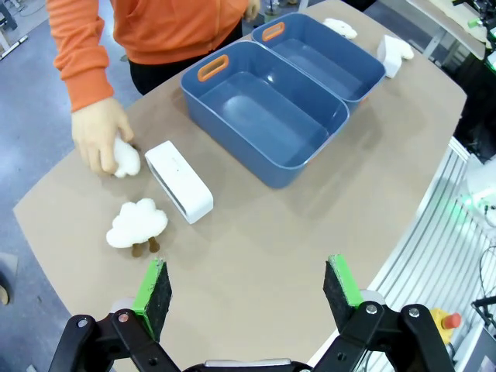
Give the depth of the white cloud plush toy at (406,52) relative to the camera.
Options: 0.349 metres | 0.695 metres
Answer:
0.695 metres
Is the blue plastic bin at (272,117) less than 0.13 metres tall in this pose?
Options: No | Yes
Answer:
Yes
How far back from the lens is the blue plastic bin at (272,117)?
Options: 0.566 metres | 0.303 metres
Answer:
0.566 metres
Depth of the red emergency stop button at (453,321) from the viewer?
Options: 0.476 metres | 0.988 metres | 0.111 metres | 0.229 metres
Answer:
0.476 metres
